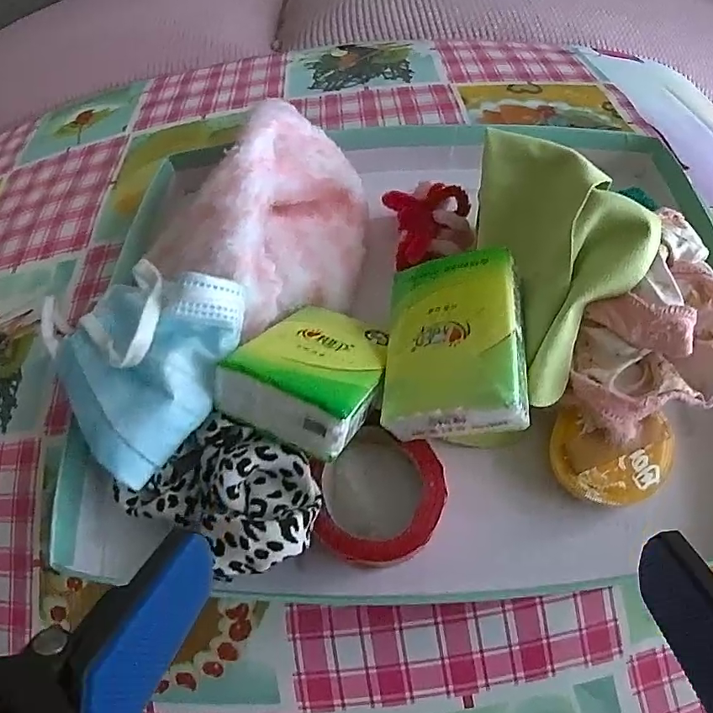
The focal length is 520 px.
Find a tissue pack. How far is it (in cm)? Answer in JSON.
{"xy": [456, 377], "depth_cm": 16.4}
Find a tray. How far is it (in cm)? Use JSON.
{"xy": [512, 533], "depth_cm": 18.5}
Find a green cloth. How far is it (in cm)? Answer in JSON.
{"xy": [578, 237], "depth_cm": 17.3}
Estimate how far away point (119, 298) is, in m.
0.177
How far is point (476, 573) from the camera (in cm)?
17.8
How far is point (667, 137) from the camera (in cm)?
30.8
